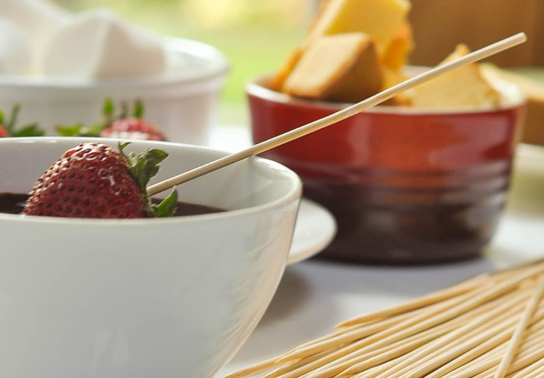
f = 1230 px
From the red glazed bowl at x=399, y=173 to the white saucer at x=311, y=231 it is 5.3 cm.
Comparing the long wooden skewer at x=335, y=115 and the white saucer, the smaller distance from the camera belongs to the long wooden skewer.
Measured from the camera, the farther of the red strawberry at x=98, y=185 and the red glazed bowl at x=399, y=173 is the red glazed bowl.
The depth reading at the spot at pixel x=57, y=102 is 57.7 cm.
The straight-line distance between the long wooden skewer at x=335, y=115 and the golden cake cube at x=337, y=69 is 14.4 cm.
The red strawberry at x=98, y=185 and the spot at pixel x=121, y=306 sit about 3.9 cm from each other.
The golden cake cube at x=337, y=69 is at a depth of 50.9 cm.
